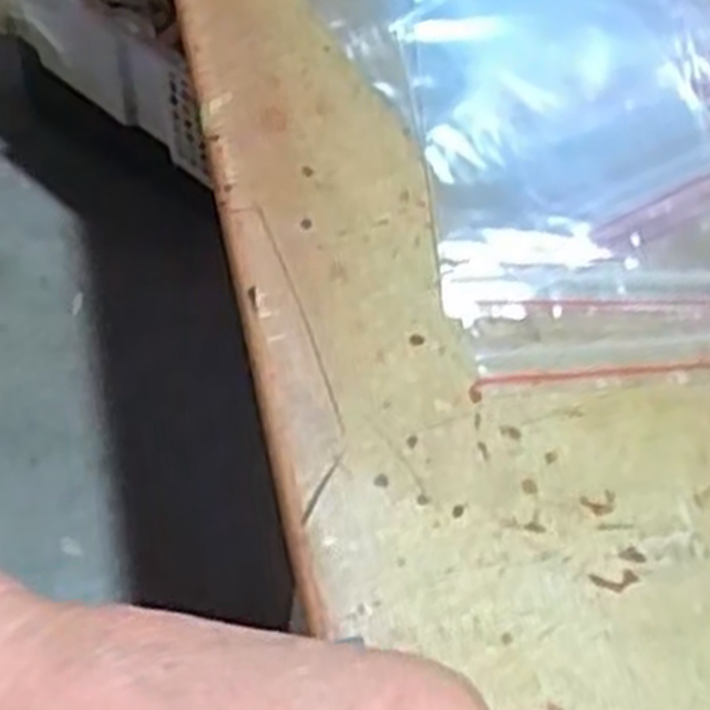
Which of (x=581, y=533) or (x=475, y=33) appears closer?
(x=581, y=533)

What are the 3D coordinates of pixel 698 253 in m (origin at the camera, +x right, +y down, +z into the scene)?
(0.092, -0.029, 0.331)

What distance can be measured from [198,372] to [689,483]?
0.834 m

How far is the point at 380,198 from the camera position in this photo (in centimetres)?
33.0

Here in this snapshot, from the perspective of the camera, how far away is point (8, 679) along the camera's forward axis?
0.198 meters

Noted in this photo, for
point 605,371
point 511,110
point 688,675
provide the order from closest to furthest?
point 688,675
point 605,371
point 511,110

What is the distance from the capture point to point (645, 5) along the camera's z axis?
36.6cm

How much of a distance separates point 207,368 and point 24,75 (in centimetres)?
43.3

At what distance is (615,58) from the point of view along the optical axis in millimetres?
356

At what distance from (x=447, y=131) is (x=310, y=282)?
6.7 centimetres

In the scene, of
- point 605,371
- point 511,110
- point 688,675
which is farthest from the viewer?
point 511,110

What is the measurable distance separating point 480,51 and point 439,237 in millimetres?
68

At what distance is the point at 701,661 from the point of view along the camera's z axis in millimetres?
285

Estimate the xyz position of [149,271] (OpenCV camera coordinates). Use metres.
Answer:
(-0.209, -0.084, 1.158)

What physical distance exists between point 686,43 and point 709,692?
18.8cm

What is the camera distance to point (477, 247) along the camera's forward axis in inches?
12.78

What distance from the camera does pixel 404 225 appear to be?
32.6 centimetres

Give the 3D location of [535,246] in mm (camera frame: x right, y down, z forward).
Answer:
(48, -30, 325)

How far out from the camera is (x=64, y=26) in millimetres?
953

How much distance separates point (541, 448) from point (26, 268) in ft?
3.131

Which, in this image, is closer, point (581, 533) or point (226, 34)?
point (581, 533)

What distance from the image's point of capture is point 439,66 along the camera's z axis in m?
0.348
